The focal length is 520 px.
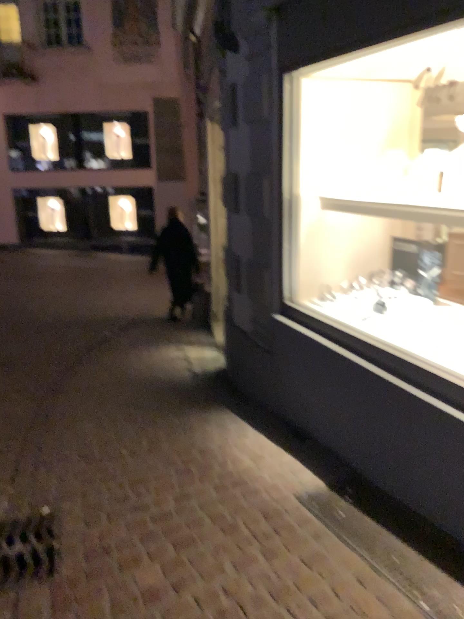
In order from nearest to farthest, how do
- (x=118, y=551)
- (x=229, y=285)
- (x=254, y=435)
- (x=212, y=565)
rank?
(x=212, y=565) → (x=118, y=551) → (x=254, y=435) → (x=229, y=285)

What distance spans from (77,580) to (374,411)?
4.40 feet

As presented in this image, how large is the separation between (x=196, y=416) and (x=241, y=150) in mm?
1655

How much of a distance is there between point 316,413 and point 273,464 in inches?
14.6

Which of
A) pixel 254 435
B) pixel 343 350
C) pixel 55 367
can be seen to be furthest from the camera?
pixel 55 367

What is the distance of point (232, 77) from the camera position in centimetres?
320

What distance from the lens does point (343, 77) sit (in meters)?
2.80

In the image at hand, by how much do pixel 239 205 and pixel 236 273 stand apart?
1.54 ft

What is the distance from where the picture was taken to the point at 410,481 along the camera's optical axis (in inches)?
82.5

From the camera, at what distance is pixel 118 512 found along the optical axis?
7.27 ft

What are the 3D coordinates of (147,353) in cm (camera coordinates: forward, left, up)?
(470, 76, -46)

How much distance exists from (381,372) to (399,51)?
60.8 inches

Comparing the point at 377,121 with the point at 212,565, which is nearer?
the point at 212,565

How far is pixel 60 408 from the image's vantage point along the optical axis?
3.42 metres

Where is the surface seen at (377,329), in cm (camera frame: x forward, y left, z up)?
(247, -70, -12)

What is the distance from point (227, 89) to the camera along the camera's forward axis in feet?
10.8

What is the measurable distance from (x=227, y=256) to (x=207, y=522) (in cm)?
193

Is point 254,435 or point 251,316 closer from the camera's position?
point 254,435

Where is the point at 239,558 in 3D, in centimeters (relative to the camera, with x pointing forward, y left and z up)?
(184, -3, -91)

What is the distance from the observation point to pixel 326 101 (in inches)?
116

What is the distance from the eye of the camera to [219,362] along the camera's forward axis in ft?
14.3

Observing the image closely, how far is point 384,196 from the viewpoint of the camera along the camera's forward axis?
115 inches

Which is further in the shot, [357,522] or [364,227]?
[364,227]
